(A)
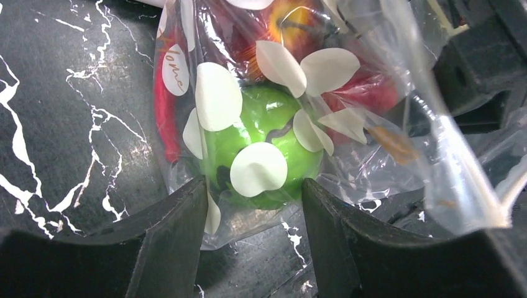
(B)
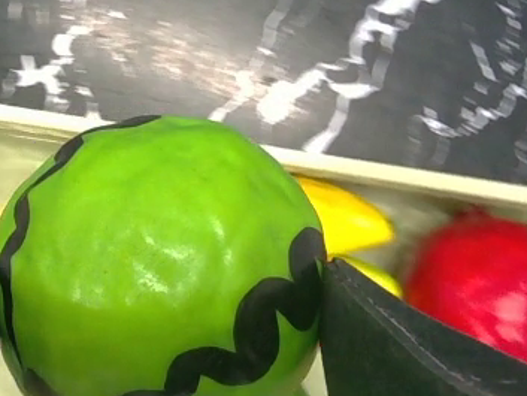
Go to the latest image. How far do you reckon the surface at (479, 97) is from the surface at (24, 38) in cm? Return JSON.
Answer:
{"result_cm": 22}
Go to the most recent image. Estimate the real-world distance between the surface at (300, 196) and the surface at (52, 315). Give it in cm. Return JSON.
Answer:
{"result_cm": 6}
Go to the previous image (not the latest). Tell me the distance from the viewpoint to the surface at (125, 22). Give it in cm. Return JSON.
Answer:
{"result_cm": 20}
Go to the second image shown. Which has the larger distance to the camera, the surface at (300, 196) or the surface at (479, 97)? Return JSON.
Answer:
{"result": "surface at (479, 97)"}
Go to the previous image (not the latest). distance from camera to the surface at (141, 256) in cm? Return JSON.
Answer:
{"result_cm": 6}
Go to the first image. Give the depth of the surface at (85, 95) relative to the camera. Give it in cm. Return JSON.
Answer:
{"result_cm": 18}
